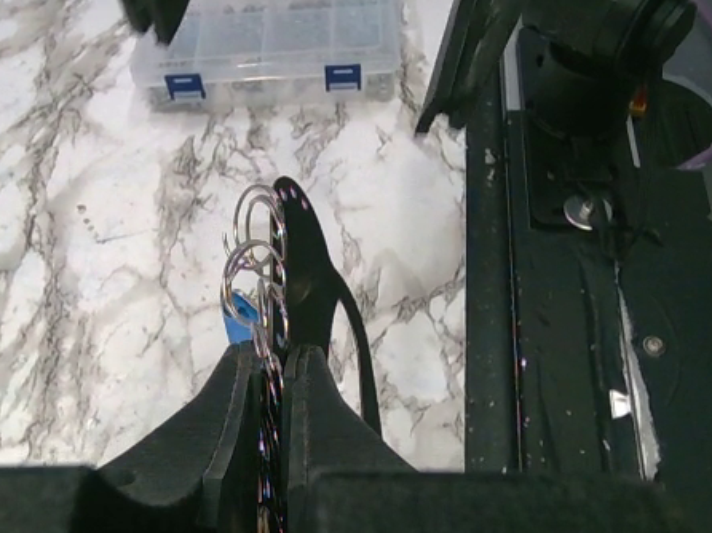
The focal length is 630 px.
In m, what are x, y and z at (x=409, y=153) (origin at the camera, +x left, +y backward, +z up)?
(-0.038, -0.462, 0.082)

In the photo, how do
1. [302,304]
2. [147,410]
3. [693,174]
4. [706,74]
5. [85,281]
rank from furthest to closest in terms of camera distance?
1. [706,74]
2. [693,174]
3. [85,281]
4. [147,410]
5. [302,304]

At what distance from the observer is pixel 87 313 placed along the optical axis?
0.394 meters

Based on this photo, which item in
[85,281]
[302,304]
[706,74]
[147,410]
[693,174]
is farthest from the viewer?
[706,74]

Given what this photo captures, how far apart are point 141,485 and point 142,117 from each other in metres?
0.470

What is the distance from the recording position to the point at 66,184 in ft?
1.487

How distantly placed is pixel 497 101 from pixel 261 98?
0.597ft

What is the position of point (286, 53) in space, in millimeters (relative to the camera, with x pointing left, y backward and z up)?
(52, -468, 159)

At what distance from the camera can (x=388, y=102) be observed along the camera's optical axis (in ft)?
1.612

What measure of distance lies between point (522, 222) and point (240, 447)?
0.372 metres

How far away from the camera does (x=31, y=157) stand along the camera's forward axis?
0.470 meters

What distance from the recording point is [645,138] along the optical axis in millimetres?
465

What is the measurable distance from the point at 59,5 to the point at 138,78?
0.193 m

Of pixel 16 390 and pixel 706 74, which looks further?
pixel 706 74

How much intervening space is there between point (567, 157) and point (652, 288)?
0.108 metres

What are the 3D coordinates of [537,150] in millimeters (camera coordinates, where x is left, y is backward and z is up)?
(-126, -451, 81)

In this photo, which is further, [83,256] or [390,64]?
[390,64]

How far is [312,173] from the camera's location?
0.454 m

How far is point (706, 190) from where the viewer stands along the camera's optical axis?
1.429ft

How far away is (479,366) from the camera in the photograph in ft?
1.230

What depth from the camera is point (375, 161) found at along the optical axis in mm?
459

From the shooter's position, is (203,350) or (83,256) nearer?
(203,350)

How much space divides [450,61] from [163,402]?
30.9 centimetres
